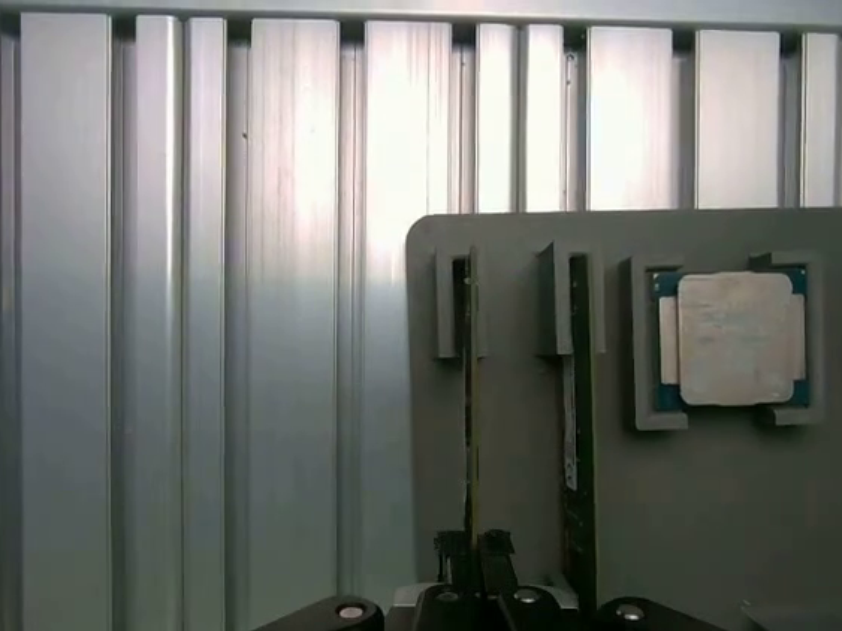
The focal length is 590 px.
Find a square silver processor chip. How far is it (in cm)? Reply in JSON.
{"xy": [733, 337], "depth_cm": 19.0}
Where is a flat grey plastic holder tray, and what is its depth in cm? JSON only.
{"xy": [703, 509], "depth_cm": 20.4}
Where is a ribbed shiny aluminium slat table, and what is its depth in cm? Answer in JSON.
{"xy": [253, 374], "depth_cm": 20.7}
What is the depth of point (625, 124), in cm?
21.0
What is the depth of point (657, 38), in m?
0.210
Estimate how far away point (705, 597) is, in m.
0.205
